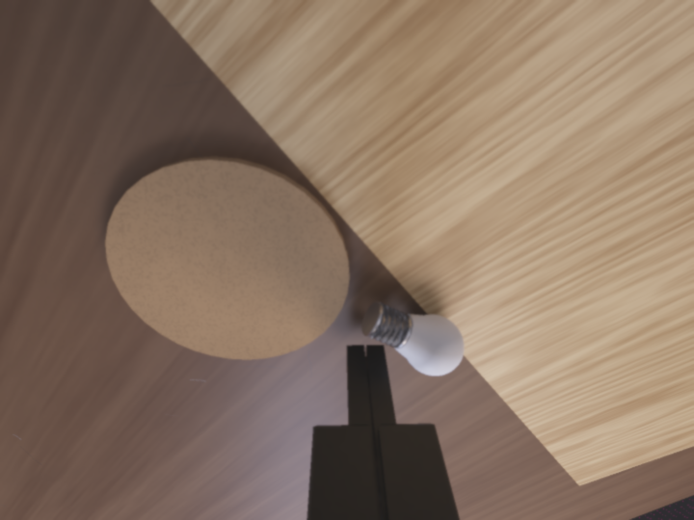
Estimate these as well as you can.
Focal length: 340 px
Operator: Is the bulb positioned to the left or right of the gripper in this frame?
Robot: right
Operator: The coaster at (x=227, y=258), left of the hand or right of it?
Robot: left
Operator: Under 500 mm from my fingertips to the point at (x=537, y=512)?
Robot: Yes
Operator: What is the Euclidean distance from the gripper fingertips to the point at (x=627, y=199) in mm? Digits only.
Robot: 110
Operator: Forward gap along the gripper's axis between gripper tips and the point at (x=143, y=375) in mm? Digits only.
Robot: 6
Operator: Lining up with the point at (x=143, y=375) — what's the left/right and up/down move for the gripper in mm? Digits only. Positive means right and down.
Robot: -100, 18
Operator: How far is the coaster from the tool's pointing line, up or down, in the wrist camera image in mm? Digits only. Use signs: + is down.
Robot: -45
